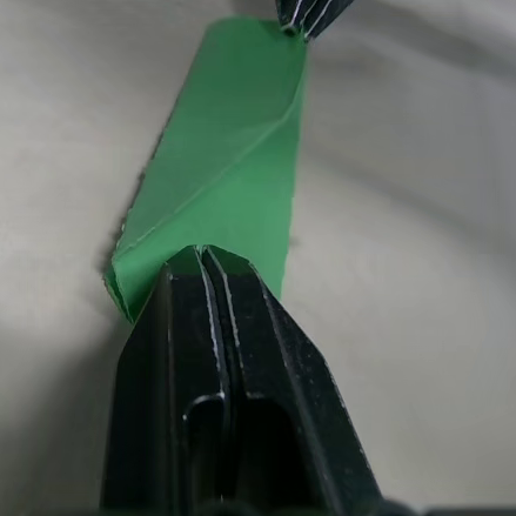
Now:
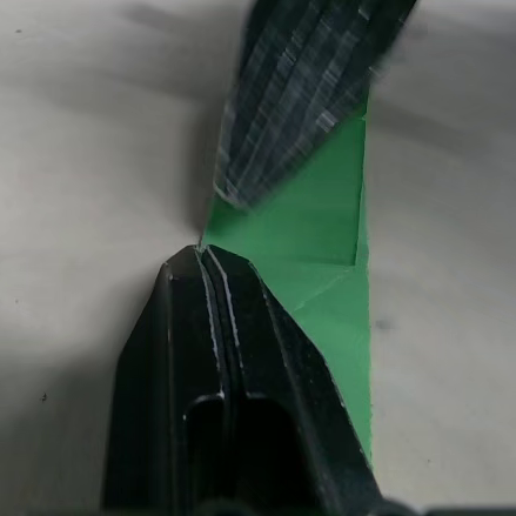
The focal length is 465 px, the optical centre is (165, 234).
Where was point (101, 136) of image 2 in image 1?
[68, 59]
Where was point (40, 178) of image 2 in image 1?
[6, 83]
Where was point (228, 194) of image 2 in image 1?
moved
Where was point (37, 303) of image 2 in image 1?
out of view
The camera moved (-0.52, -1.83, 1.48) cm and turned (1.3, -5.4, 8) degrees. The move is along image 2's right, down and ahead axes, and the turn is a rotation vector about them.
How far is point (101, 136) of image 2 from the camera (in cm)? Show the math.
Match in image 1: (68, 59)
Lens distortion: small
Without the rotation = (68, 59) rotated by (-1.3, 5.4, -8) degrees = (91, 86)
Shift in y = 86 - 136 = -50 px
Pixels from centre = 86 - 234 = -148 px
Depth = (focal length * move down - pixels from centre * move ahead) / shift = (465 * (-1.83) - (-148) * 1.48) / (-50) = (-850.95 - (-219.04)) / (-50) = -631.91 / (-50) = 12.6 cm
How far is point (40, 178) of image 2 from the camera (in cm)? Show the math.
Match in image 1: (6, 83)
Lens distortion: small
Without the rotation = (6, 83) rotated by (-1.3, 5.4, -8) degrees = (36, 118)
Shift in y = 118 - 178 = -60 px
Pixels from centre = 118 - 234 = -116 px
Depth = (focal length * move down - pixels from centre * move ahead) / shift = (465 * (-1.83) - (-116) * 1.48) / (-60) = (-850.95 - (-171.68)) / (-60) = -679.27 / (-60) = 11.3 cm
